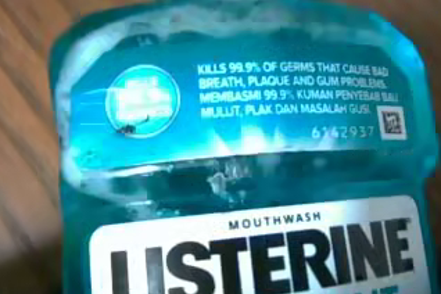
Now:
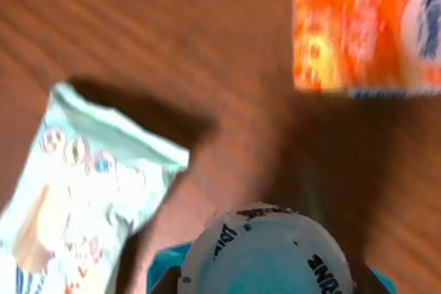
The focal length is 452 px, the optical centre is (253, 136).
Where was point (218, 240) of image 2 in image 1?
moved
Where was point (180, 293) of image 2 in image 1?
on the gripper
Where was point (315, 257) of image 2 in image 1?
moved
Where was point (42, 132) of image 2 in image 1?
out of view
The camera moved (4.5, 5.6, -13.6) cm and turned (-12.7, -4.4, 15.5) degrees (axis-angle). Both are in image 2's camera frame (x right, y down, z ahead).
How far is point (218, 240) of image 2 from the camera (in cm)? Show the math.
Match in image 1: it moved, so can't triangulate
Depth by eye ≈ 8.0 cm
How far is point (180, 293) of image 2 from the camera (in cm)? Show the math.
Match in image 1: it moves with the camera, so can't triangulate
Depth by eye ≈ 7.8 cm
